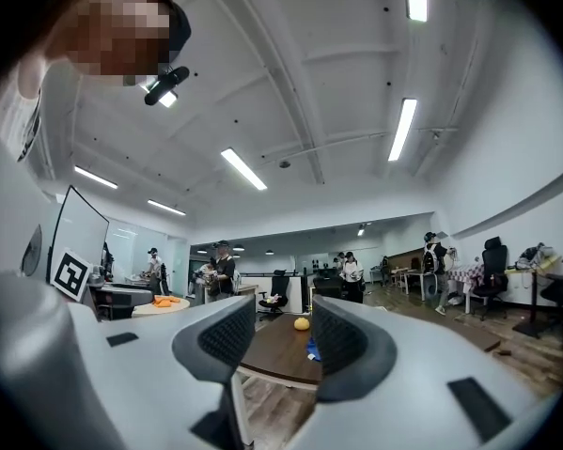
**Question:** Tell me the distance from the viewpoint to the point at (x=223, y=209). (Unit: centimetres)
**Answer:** 481.3 centimetres

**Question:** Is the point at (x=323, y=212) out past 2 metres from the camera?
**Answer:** yes

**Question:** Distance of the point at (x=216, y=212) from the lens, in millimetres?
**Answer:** 4896 millimetres

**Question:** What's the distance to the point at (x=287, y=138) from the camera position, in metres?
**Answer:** 2.546 metres

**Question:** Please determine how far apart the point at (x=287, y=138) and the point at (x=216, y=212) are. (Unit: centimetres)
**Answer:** 362.2 centimetres

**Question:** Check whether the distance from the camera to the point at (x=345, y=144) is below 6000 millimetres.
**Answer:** yes

